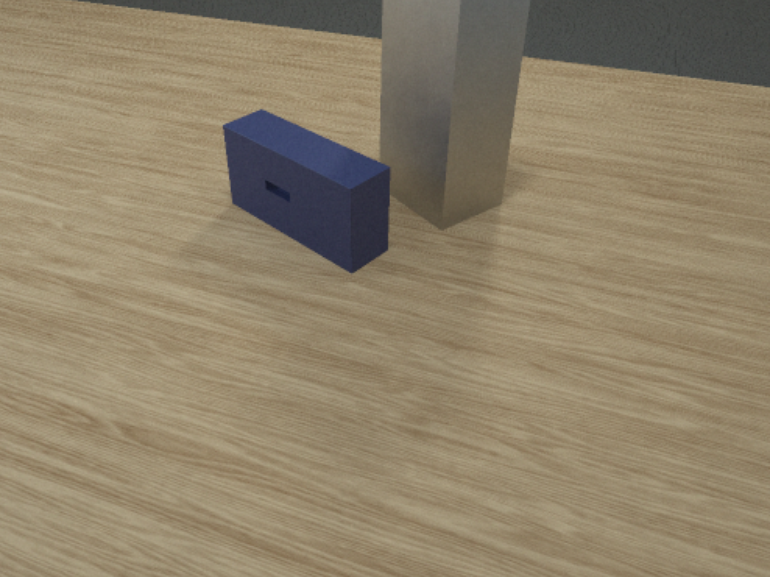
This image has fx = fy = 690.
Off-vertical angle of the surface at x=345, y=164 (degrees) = 90
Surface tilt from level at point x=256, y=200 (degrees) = 90
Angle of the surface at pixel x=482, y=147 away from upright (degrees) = 0
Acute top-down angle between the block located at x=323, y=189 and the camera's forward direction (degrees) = 50
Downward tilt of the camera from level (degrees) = 40
